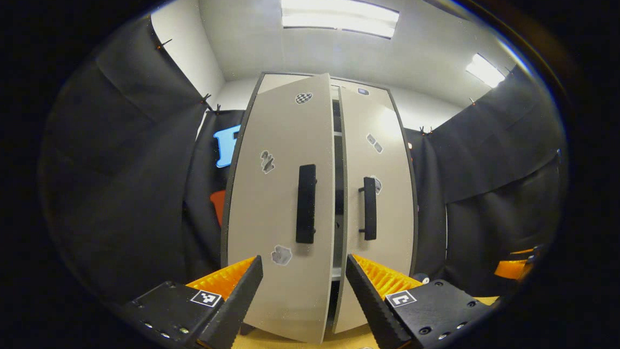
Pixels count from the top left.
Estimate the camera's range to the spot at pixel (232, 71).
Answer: 1.591 meters
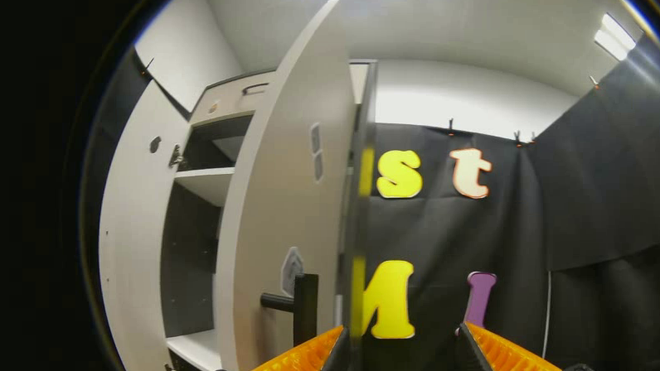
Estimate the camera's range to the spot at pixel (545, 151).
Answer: 0.780 meters
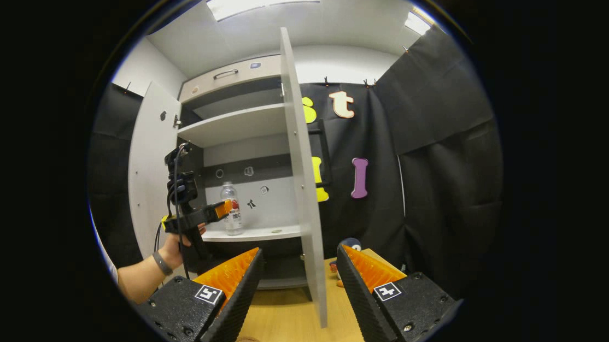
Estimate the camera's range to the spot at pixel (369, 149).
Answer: 1.056 meters
